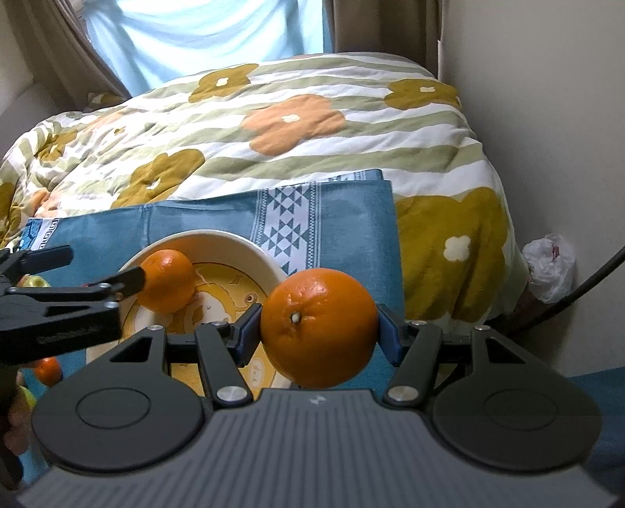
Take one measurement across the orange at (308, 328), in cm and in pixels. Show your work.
Actual size ≈ 5.0 cm
Edge pixels: (260, 328), (377, 328)
Size in pixels = 377 - 260 = 117 px
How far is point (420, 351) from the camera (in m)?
0.08
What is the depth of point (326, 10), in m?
1.00
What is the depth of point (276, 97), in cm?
83.4
